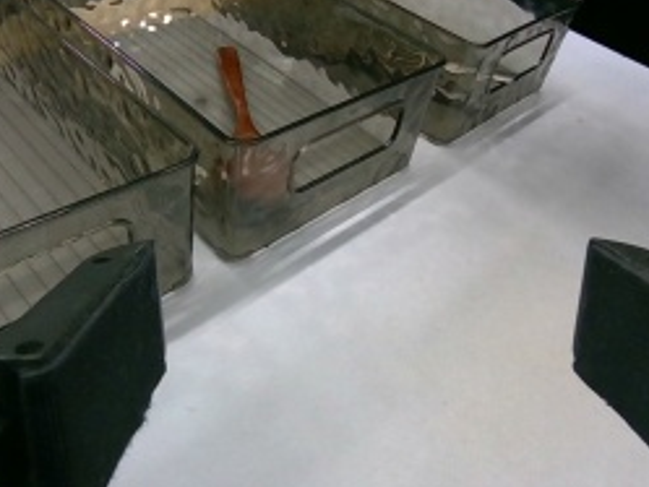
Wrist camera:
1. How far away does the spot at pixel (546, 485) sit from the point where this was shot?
Estimated at 23.2 cm.
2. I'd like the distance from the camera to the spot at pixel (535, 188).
37.5 cm, roughly.
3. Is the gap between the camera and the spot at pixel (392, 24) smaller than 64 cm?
Yes
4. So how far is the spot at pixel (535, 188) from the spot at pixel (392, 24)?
Straight line: 14.4 cm.
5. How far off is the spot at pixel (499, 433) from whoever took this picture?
It's 24.6 cm away.
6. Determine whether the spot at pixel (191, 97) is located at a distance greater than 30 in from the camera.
No
